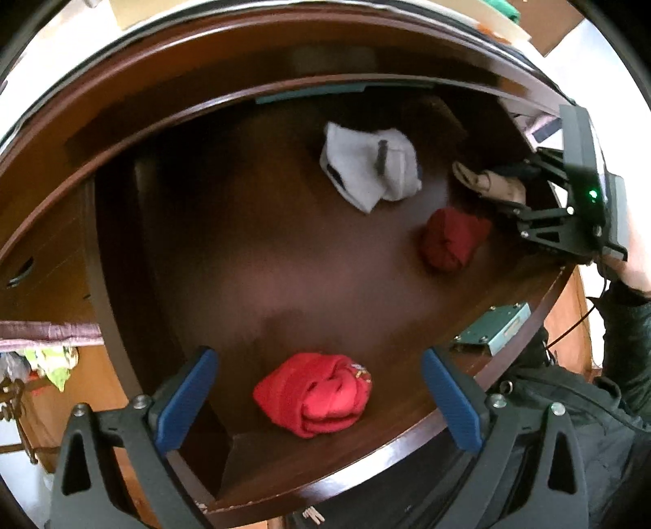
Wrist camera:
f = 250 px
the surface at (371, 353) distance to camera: 19.5 centimeters.
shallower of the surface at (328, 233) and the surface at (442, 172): The surface at (328, 233).
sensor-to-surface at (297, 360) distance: 16.0 centimeters.
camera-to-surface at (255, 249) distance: 18.7 centimeters.
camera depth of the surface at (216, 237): 18.1 centimeters.
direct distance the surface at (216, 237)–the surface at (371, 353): 15.5 centimeters.
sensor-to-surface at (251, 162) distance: 19.7 centimeters.
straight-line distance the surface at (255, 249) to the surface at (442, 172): 21.6 centimeters.
